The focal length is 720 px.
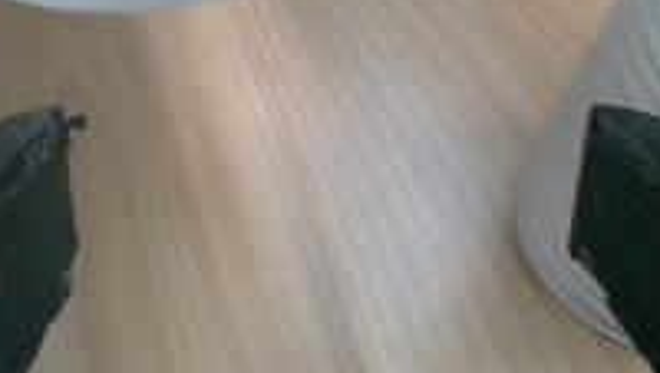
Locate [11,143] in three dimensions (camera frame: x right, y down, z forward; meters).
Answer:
(-0.038, -0.005, 0.083)

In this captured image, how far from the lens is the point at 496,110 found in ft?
0.71

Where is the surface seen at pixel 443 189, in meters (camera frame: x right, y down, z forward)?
(0.031, 0.000, 0.204)

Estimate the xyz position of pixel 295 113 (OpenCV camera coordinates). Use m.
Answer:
(-0.011, -0.022, 0.212)

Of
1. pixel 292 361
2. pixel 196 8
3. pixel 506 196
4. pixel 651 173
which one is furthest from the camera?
pixel 196 8

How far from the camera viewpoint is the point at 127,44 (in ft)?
0.72

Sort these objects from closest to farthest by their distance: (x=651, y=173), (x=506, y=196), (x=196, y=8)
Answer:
(x=651, y=173) → (x=506, y=196) → (x=196, y=8)

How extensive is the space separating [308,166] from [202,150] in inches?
1.22

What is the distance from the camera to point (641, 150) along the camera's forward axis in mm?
88

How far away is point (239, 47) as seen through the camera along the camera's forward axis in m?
0.22

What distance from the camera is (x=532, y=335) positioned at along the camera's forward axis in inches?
7.38

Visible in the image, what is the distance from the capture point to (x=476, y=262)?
0.20 meters

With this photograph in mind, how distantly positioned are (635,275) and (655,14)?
0.06 m

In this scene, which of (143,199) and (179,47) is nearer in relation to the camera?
(143,199)

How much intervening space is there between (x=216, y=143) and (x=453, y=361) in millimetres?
87

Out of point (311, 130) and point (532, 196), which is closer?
point (532, 196)

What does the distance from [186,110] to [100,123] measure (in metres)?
0.03

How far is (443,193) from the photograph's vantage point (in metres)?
0.20

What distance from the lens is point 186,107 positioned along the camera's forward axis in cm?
21.2

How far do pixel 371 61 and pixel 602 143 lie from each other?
0.13m

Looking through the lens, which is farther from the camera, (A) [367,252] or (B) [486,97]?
(B) [486,97]

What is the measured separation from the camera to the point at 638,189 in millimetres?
88

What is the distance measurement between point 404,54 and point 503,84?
0.102ft
